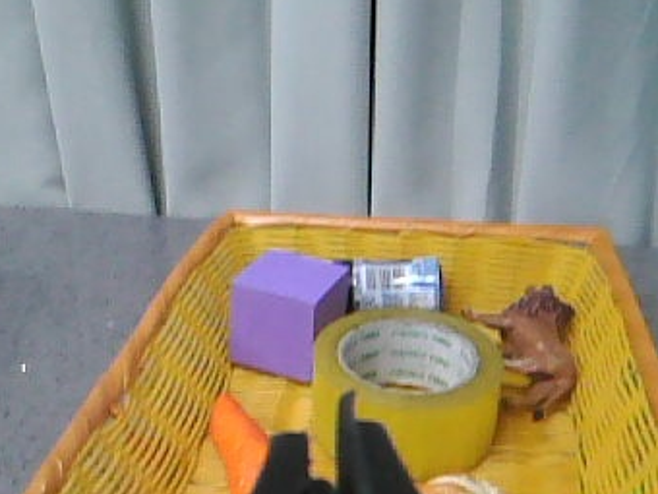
Query: Estimate how far from the lens point (70, 130) is. In mm, please.
Result: In this image, the depth of point (70, 130) is roughly 839 millimeters.
Query: distance from camera to point (451, 380)? In mm, please.
Result: The estimated depth of point (451, 380) from the camera is 579 millimeters.
Query: Looking at this photo, would you say point (295, 186) is nearer to the camera than point (328, 285)? Answer yes or no.
Result: no
